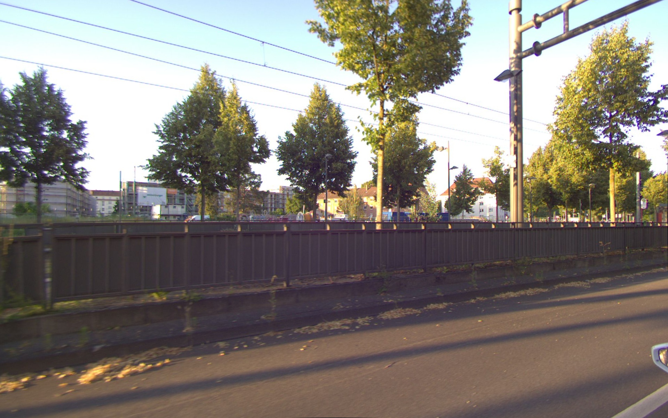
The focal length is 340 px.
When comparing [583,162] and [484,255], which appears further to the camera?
[583,162]

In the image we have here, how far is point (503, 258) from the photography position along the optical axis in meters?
7.99

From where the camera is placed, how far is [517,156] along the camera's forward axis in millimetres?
9329

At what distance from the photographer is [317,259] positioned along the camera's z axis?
551cm

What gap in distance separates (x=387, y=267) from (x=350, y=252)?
0.85m

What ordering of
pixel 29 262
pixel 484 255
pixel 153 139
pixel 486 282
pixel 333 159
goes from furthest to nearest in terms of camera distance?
pixel 333 159 → pixel 153 139 → pixel 484 255 → pixel 486 282 → pixel 29 262

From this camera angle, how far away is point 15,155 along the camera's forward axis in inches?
839

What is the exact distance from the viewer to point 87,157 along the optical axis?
24298 mm

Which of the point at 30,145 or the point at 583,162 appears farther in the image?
the point at 30,145

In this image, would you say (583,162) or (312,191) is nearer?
(583,162)

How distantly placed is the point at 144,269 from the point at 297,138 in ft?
91.8

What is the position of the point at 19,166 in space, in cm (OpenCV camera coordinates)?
(-2009, -272, 2171)

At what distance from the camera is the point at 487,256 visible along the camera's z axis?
766cm

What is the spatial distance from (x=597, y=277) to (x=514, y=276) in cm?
252

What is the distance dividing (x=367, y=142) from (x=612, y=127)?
370 inches

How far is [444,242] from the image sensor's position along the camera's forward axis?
699cm

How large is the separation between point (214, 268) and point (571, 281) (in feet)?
26.0

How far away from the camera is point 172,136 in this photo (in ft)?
84.7

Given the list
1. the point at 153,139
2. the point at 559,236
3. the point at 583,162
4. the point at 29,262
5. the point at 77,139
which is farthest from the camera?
the point at 153,139

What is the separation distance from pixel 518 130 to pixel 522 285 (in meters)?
4.30

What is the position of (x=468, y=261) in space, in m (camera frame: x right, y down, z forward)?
(2.82, 1.03, 7.33)

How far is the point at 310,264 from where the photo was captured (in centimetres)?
545

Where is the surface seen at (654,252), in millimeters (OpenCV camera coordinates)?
(11101, 1378, 11970)
